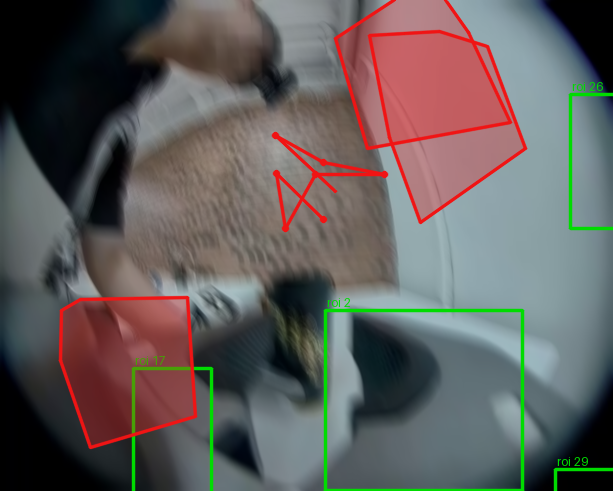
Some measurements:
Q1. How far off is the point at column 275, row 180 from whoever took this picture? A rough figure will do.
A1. 90 centimetres

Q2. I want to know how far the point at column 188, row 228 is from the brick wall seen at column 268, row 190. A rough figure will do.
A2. 70 centimetres

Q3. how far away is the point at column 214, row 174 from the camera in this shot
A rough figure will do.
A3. 94 centimetres

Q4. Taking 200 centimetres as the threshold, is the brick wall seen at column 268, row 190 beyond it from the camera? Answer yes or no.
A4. no

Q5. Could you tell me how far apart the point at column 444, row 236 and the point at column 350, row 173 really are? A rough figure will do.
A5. 67 centimetres

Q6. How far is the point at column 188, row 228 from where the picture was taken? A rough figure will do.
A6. 91 centimetres

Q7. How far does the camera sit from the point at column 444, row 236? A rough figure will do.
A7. 43 centimetres

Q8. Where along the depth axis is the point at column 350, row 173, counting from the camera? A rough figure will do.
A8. 89 centimetres

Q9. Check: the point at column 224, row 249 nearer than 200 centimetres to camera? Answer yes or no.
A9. yes

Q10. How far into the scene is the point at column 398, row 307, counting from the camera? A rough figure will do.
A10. 48 centimetres

